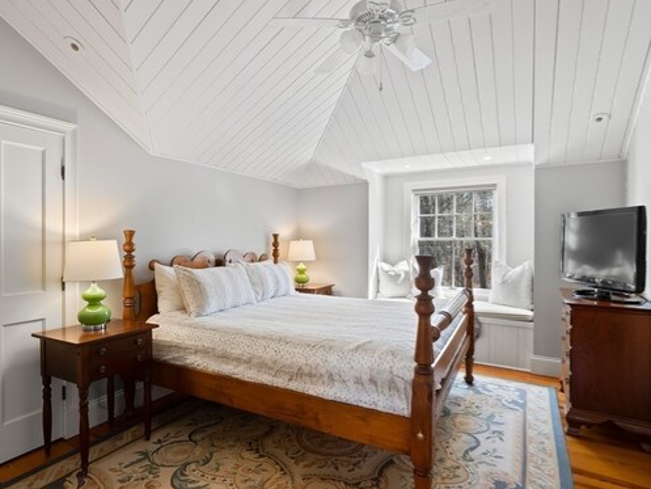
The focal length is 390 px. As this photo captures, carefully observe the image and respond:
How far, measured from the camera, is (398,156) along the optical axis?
15.3 feet

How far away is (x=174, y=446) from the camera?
8.61 feet

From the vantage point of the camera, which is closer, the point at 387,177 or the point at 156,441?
the point at 156,441

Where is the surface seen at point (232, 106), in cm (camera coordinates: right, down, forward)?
(-82, -121, 336)

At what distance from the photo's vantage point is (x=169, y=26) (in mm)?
2379

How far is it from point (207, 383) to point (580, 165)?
4134 millimetres

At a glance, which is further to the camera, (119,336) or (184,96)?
(184,96)

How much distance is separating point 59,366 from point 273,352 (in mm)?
1352

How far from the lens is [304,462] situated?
2.49 metres

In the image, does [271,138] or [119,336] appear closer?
[119,336]

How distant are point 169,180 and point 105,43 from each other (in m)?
1.39

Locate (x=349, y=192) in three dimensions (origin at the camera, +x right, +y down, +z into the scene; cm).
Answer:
(31, -73, 548)

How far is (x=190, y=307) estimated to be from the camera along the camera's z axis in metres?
2.98

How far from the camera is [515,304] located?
4.71 metres

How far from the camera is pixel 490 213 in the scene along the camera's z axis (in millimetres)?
5206

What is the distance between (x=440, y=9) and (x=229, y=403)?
8.62 feet

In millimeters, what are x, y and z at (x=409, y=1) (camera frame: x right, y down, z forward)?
(594, -1746, 2851)

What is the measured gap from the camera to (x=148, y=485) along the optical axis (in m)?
2.19

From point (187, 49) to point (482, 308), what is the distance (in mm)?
4016

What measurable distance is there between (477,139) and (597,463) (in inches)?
113

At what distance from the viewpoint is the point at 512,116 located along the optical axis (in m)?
3.71

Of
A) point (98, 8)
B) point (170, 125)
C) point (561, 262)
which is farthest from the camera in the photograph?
point (561, 262)

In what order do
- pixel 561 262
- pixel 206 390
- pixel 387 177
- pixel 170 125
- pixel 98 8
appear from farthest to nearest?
pixel 387 177 → pixel 561 262 → pixel 170 125 → pixel 206 390 → pixel 98 8
